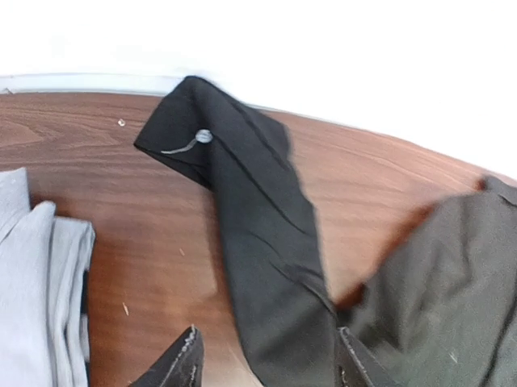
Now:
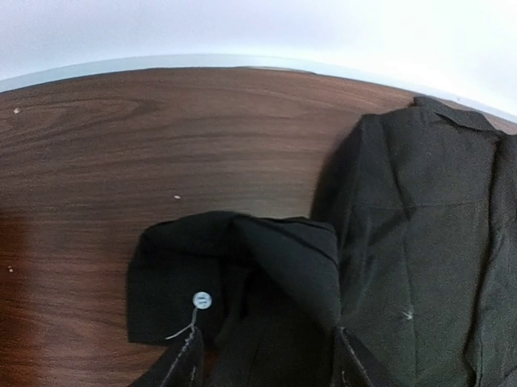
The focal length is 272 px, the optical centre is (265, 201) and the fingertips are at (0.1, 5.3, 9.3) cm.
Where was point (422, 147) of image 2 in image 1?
[486, 225]
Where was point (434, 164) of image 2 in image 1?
[491, 241]
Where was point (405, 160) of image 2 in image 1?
[473, 237]
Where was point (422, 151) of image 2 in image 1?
[486, 230]
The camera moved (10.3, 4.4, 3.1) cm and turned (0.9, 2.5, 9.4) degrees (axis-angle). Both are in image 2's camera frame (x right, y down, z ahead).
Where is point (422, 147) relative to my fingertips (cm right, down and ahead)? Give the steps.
Match in image 1: (486, 225)
Lens distortion: too large to triangulate
Depth ≈ 23.6 cm
Right of the camera ≈ 15.7 cm
Down from the camera ≈ -5.4 cm
Offset = (right, down, depth) - fingertips = (15.7, -5.4, 23.6) - (0.1, 5.3, 9.3) = (15.6, -10.7, 14.3) cm
Would closing now pinch that exact spot? no
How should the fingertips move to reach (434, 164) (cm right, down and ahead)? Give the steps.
Match in image 1: (491, 241)
Lens distortion: too large to triangulate
Depth ≈ 23.5 cm
Right of the camera ≈ 16.9 cm
Down from the camera ≈ -3.7 cm
Offset = (right, down, depth) - fingertips = (16.9, -3.7, 23.5) - (0.1, 5.3, 9.3) = (16.8, -9.0, 14.2) cm
Would closing now pinch that exact spot? no
